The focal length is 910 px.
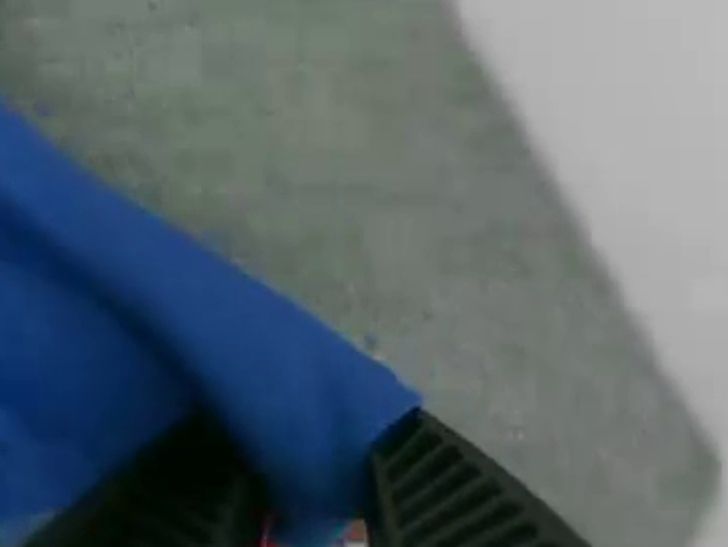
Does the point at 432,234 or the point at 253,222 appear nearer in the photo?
the point at 253,222

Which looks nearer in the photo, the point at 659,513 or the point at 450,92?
the point at 450,92

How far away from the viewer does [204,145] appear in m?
0.362

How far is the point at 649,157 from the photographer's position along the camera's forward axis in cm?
45.2

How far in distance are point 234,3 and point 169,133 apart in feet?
0.212

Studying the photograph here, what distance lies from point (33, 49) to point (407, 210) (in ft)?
0.617

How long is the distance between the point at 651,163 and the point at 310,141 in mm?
176

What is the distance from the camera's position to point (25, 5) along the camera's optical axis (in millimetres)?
314

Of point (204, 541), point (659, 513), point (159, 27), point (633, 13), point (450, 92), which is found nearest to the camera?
point (204, 541)

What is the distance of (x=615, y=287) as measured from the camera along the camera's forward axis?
1.713 feet

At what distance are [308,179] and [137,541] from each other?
12.20 inches

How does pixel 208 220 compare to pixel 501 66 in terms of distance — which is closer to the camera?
pixel 208 220

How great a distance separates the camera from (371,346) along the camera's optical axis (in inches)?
16.58

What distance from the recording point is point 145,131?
344mm

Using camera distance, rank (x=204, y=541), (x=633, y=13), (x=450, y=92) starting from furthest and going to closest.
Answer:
(x=450, y=92) → (x=633, y=13) → (x=204, y=541)

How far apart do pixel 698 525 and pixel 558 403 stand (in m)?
0.166

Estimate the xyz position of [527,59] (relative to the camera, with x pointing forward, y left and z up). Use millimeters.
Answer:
(458, -83, 108)

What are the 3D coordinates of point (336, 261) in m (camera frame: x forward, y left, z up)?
(0.408, 0.012, 0.005)

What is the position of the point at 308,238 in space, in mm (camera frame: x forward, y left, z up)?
(397, 24, 15)

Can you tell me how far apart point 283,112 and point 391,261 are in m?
0.089

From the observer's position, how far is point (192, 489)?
0.346ft

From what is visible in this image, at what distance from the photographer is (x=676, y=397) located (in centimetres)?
55.0

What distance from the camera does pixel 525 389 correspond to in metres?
0.494
